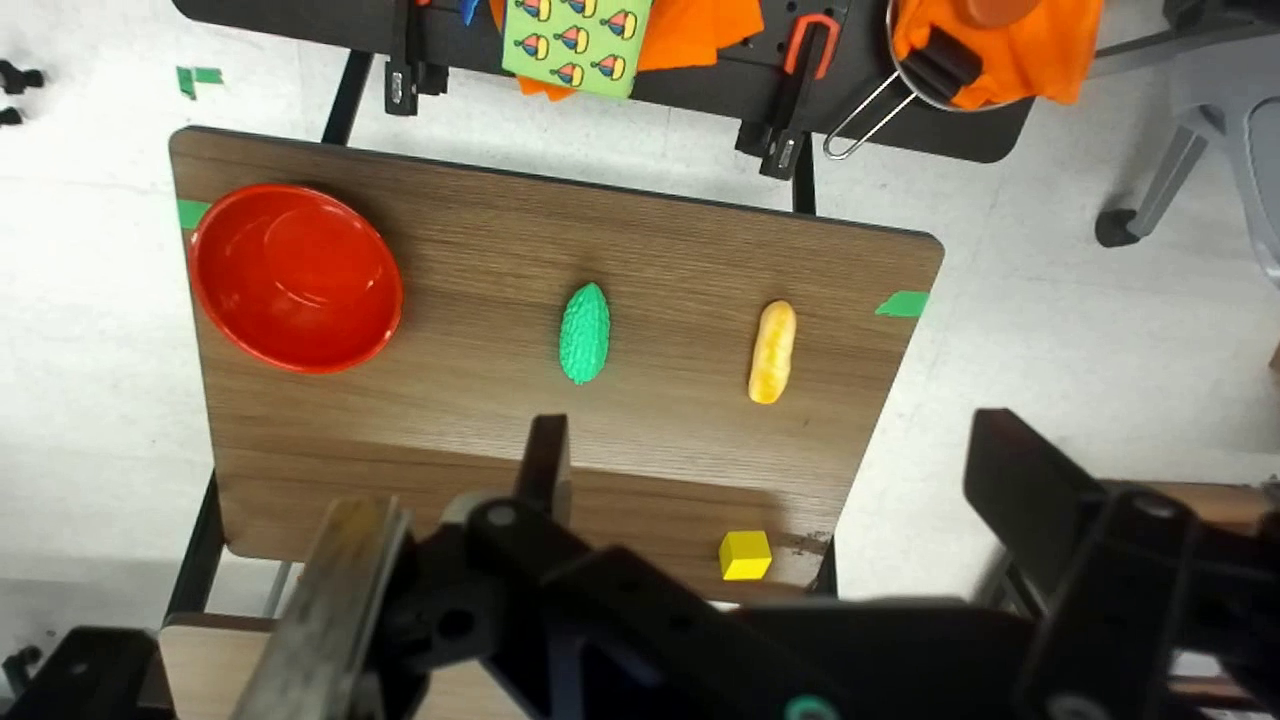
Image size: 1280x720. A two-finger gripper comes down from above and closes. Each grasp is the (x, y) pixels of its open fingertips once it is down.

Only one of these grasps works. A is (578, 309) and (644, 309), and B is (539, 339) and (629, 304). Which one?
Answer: B

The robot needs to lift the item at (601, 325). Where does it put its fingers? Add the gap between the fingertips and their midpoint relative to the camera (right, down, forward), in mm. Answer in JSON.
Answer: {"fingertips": [[551, 319], [621, 328]], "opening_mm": 61, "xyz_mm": [-50, -34, 641]}

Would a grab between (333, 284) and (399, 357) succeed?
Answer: Yes

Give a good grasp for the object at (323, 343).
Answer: [[316, 291], [414, 343]]

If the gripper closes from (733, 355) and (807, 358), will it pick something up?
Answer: Yes

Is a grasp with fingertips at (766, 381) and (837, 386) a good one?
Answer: No

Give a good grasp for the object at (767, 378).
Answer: [[744, 348], [798, 352]]

